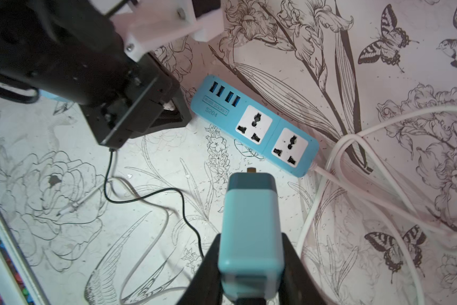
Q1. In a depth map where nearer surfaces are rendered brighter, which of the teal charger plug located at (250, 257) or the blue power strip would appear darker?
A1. the blue power strip

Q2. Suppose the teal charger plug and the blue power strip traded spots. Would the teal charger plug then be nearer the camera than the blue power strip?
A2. no

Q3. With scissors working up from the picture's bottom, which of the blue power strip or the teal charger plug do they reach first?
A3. the teal charger plug

